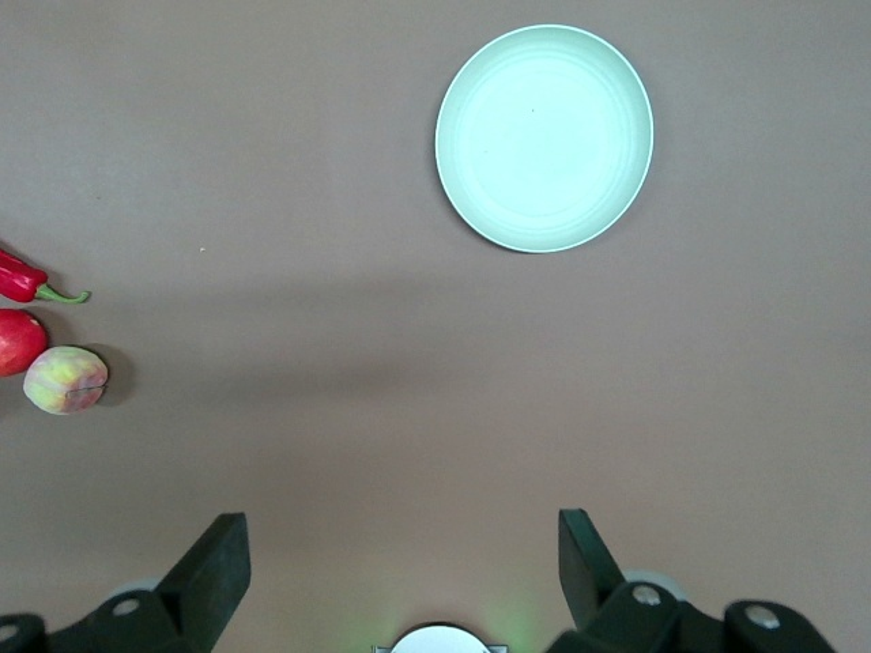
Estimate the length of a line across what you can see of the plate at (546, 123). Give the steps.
Physical size ≈ 22.4 cm
Opposite edges: (436, 138), (652, 138)
Size in pixels = 652 − 436 = 216 px
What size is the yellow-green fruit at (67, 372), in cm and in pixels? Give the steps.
Physical size ≈ 7.5 cm
Opposite edges: (54, 413), (76, 347)
Size in pixels = √((76 − 54)² + (413 − 347)²) = 70 px
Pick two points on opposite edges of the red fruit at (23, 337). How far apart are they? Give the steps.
Physical size ≈ 6.7 cm
Opposite edges: (23, 312), (23, 370)
Size in pixels = 370 − 312 = 58 px
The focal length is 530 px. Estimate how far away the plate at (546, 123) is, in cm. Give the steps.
Distance from the camera = focal length × physical size / size in pixels = 530 × 22.4 / 216 = 55.0 cm
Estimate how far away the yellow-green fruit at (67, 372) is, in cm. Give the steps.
Distance from the camera = focal length × physical size / size in pixels = 530 × 7.5 / 70 = 56.8 cm
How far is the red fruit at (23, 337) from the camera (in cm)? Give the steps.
Distance from the camera = focal length × physical size / size in pixels = 530 × 6.7 / 58 = 61.2 cm
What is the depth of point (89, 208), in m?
0.593
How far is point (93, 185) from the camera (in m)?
0.587
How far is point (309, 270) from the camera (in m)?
0.602
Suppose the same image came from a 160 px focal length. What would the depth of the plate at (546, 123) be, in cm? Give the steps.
Distance from the camera = focal length × physical size / size in pixels = 160 × 22.4 / 216 = 16.6 cm
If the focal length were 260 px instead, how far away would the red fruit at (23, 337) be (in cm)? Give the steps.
Distance from the camera = focal length × physical size / size in pixels = 260 × 6.7 / 58 = 30.0 cm
